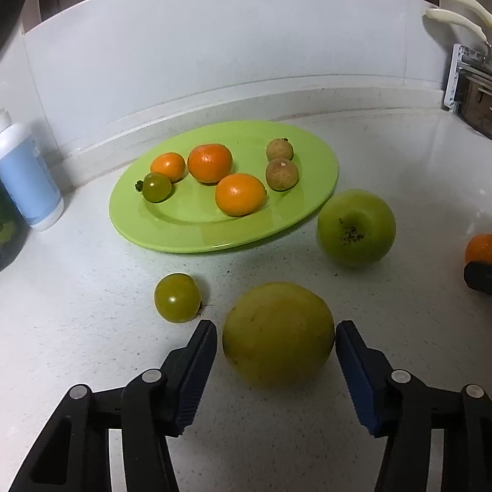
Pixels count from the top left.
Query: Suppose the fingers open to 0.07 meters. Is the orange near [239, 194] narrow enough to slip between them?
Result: Yes
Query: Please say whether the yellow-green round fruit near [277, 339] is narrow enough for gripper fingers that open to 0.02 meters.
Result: No
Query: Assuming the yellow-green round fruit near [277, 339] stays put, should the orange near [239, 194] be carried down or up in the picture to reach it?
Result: down
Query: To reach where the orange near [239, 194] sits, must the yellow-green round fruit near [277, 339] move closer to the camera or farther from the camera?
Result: farther
